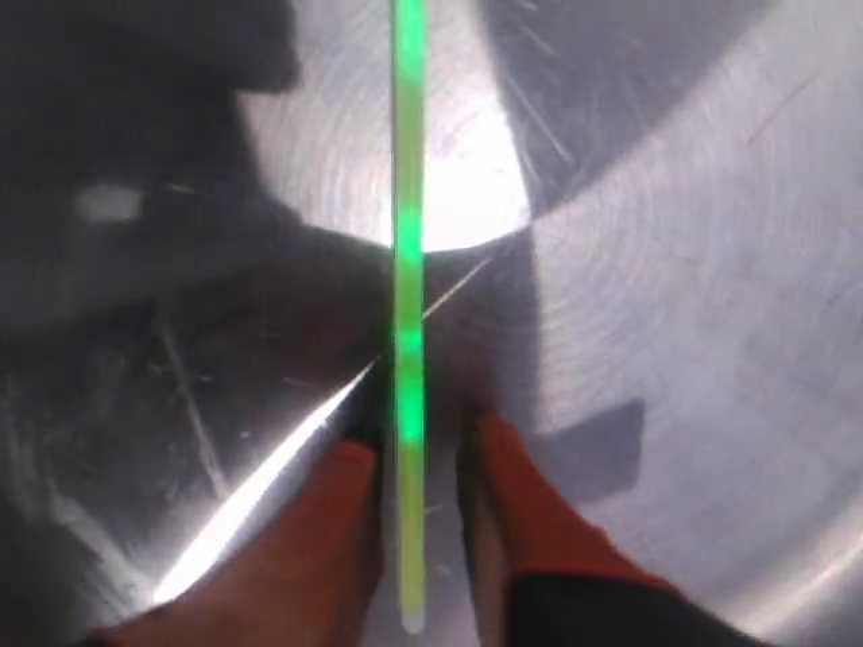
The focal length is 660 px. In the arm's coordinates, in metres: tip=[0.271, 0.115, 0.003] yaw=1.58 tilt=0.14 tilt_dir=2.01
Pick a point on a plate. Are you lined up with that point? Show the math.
Plate: pixel (674, 268)
Where the gripper would land: (425, 466)
Gap right in the image: about 0.044 m
Gap up in the image: about 0.037 m
Image right, in the arm's axes = (cos(yaw), sin(yaw)) = (cos(1.58), sin(1.58)) = (-0.009, 1.000)
Image up, in the arm's axes = (-sin(yaw), cos(yaw)) = (-1.000, -0.009)
Move = gap right * image right + gap up * image up = 0.044 * (-0.009, 1.000) + 0.037 * (-1.000, -0.009) = (-0.037, 0.044) m
Target = tip + move = (0.271, 0.115) + (-0.037, 0.044) = (0.234, 0.159) m
Length of the move = sqrt((-0.037)^2 + 0.044^2) = 0.057 m
Lined up (within 0.02 m)? 0.057 >= 0.02, so no
